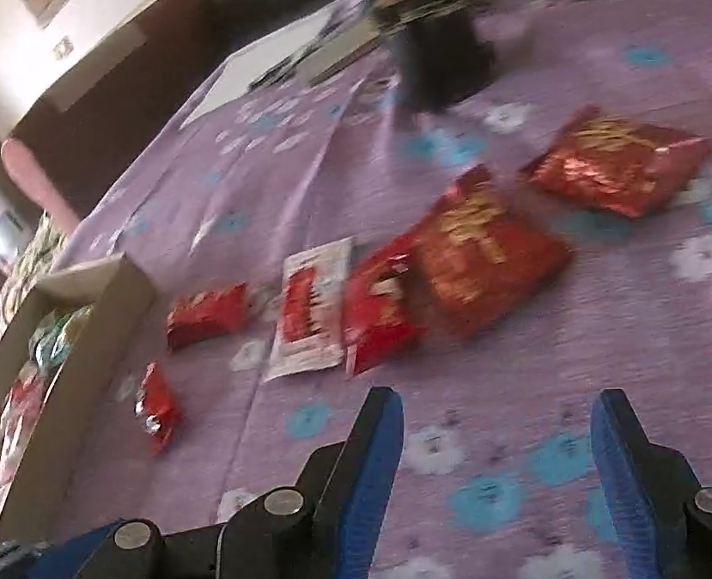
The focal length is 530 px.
(1) Check whether the distance from the camera to point column 583, row 131 is below 50cm.
Solution: Yep.
(2) Give me the range from the camera to point column 77, row 89. Answer in cm.
Solution: About 133.6cm.
(3) depth of point column 251, row 487
Answer in cm.
Solution: About 20.2cm.
(4) Point column 77, row 89 from point column 583, row 131, distance, in cm?
Solution: About 156.3cm.
(5) nearer the camera? point column 252, row 246 or point column 112, row 75
Solution: Point column 252, row 246.
(6) In this picture, how far from the camera is point column 398, row 295, in cm?
Solution: About 20.2cm.
